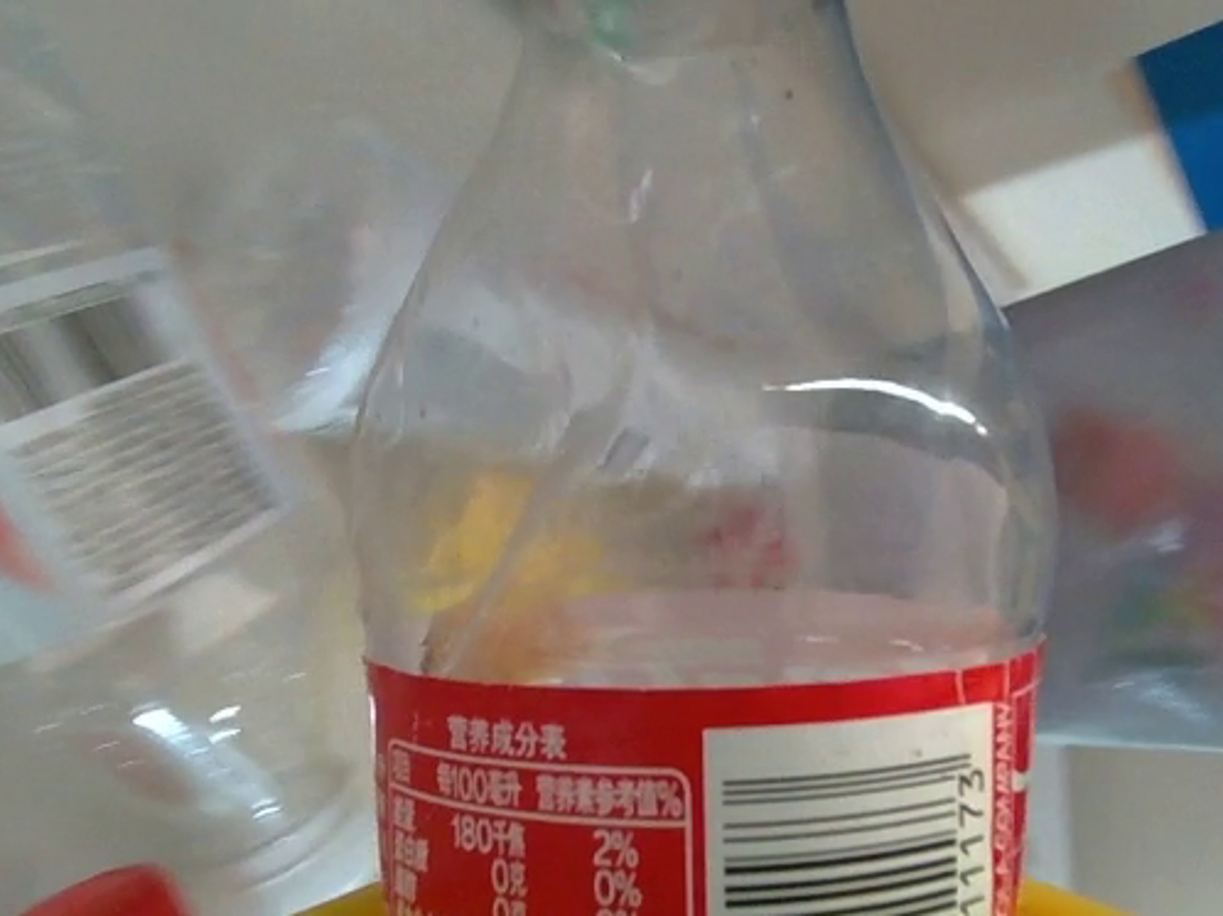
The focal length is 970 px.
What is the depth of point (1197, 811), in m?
0.695
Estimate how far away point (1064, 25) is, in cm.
52.8
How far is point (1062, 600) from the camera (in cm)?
38.8
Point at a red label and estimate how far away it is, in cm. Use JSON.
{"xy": [686, 909], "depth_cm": 5.9}
